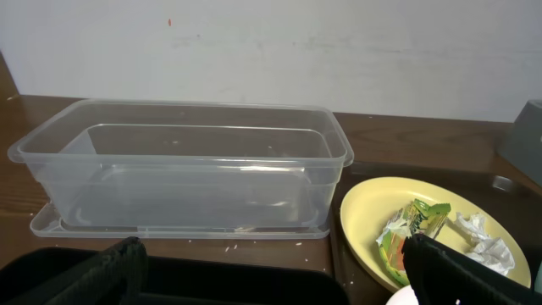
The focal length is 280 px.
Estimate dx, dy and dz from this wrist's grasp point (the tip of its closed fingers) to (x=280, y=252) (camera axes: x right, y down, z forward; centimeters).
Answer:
(0.9, 7.0, 19.1)

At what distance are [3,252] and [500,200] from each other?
598mm

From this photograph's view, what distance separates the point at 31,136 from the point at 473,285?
0.35 m

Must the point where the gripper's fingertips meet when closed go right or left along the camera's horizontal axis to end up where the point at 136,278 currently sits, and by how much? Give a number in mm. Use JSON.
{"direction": "left", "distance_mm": 44}

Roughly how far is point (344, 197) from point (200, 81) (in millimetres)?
395

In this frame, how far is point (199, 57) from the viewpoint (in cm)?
54.8

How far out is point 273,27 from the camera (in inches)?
20.42

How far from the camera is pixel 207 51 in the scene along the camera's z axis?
542 mm

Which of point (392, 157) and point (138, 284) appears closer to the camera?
point (138, 284)

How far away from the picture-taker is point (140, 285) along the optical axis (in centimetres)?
9.2

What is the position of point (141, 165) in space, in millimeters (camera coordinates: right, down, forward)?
(-122, 12, 254)

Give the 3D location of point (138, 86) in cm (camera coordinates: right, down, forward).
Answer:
(-28.6, -14.0, 58.0)

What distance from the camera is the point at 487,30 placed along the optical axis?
0.52 meters

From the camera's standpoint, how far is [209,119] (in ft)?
1.20

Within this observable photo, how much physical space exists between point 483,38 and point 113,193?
2.229ft

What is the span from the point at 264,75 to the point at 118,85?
1.014 feet

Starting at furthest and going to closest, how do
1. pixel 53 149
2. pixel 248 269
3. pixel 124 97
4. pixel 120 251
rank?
pixel 124 97, pixel 53 149, pixel 248 269, pixel 120 251

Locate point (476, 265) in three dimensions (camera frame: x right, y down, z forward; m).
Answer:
(0.052, 0.029, 0.069)

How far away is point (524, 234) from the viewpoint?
0.33m

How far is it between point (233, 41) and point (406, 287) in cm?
48.8

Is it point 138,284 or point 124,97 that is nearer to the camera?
point 138,284

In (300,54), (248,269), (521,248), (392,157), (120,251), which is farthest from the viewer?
(300,54)

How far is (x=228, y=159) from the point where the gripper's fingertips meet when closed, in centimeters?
16.5

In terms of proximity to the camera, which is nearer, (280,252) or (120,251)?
(120,251)

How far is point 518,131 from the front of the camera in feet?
1.52

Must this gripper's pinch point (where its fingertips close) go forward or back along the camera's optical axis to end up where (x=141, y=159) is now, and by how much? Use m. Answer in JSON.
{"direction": "forward", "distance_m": 0.155}

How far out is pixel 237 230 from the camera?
0.998ft
